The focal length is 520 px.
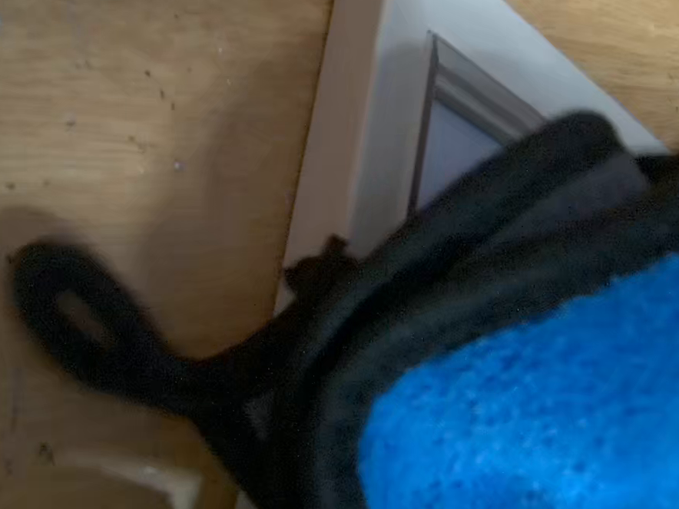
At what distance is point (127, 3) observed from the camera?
9.7 centimetres

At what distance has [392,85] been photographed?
111 millimetres

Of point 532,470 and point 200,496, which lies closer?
point 532,470

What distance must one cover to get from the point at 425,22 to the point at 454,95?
0.054ft

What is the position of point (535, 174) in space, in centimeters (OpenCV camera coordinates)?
(2.8, -1.0, 8.1)

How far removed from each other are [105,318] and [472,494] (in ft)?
0.213

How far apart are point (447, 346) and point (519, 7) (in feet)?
0.466

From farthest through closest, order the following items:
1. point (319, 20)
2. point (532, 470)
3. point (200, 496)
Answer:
point (319, 20), point (200, 496), point (532, 470)

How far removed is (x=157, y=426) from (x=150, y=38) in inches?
2.81

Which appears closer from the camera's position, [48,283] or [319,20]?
[48,283]

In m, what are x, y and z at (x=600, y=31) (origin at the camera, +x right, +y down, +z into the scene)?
(0.092, -0.075, 0.210)

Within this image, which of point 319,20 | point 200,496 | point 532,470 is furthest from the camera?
point 319,20

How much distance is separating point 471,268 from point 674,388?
35mm

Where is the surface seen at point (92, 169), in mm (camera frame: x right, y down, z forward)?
(-46, -15, 90)

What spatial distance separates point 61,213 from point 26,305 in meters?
0.016

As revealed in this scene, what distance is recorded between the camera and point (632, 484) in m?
0.083

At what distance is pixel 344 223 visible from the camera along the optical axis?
0.100 metres

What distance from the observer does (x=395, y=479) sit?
70 mm

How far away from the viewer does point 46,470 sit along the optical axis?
0.080 m

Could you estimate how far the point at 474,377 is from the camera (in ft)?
0.241

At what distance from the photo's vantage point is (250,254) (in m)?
0.109

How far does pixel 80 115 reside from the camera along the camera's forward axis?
9.0cm
